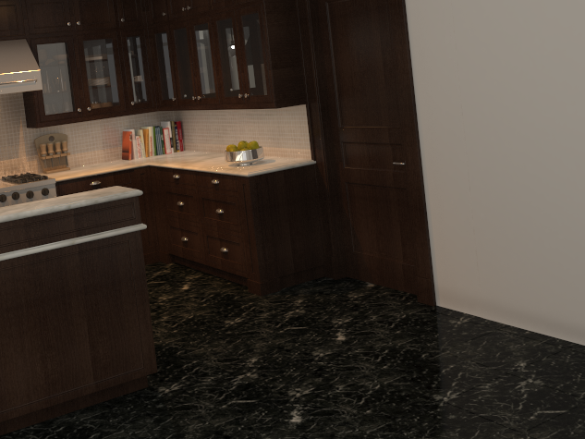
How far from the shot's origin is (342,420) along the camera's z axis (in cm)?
400

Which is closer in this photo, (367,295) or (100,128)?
(367,295)

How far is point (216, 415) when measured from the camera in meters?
4.17

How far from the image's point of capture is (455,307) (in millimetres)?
5390

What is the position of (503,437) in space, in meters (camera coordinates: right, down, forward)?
(0.89, 0.91, 3.72)

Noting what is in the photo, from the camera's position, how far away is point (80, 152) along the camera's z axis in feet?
24.7

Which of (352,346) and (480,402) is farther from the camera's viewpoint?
(352,346)

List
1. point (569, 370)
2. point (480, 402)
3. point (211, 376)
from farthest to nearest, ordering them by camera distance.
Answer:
point (211, 376)
point (569, 370)
point (480, 402)

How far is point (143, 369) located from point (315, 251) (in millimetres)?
2188

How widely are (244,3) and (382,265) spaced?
2.20 meters

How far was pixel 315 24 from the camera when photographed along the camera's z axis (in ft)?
19.6

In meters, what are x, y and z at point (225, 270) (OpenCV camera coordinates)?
(-0.53, 0.39, 6.50)

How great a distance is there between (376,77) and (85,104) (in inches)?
114

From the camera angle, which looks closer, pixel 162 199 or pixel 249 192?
pixel 249 192

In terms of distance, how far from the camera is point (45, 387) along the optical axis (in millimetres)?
4183

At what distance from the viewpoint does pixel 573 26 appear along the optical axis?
4222 mm

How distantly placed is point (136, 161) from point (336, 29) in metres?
2.54

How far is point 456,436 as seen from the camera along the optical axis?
3.76 metres

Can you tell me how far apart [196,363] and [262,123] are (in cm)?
251

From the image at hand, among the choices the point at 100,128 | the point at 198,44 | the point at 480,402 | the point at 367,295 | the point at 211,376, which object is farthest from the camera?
the point at 100,128

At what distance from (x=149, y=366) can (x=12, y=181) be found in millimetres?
3053

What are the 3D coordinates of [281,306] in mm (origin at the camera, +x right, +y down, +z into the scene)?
(-82, 593, 5809)

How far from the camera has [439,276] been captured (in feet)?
17.9
